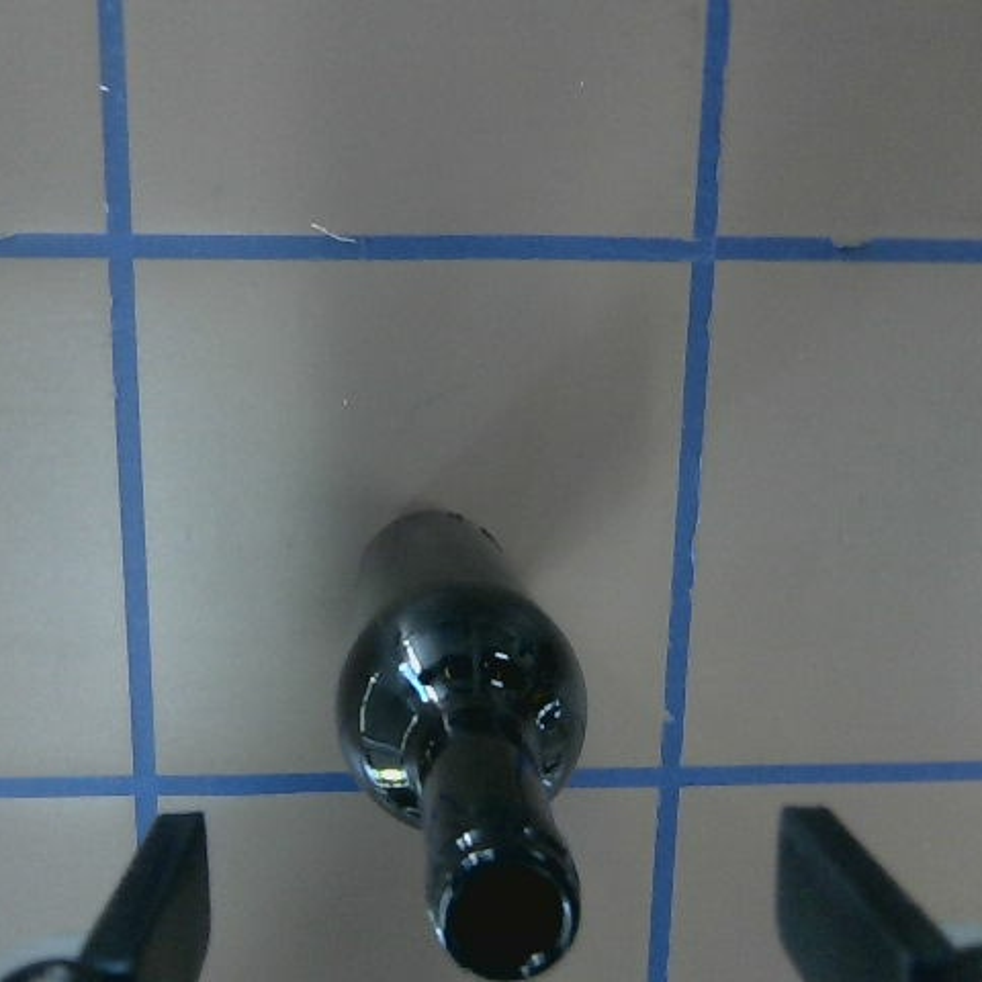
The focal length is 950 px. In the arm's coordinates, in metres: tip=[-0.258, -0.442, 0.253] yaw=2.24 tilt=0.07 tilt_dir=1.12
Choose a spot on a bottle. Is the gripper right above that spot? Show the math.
Bottle: pixel (459, 684)
Where the gripper would land: (447, 644)
Error right in the image ~ 0.003 m
Error up in the image ~ -0.009 m
Image right, in the arm's axes = (cos(yaw), sin(yaw)) = (cos(2.24), sin(2.24)) = (-0.620, 0.784)
Image up, in the arm's axes = (-sin(yaw), cos(yaw)) = (-0.784, -0.620)
Move = error right * image right + error up * image up = 0.003 * (-0.620, 0.784) + (-0.009) * (-0.784, -0.620) = (0.005, 0.008) m
New position = tip + move = (-0.258, -0.442) + (0.005, 0.008) = (-0.253, -0.434) m
Distance to move = sqrt(0.005**2 + 0.008**2) = 0.009 m
Lined up (within 0.02 m)? 0.009 < 0.02, so yes
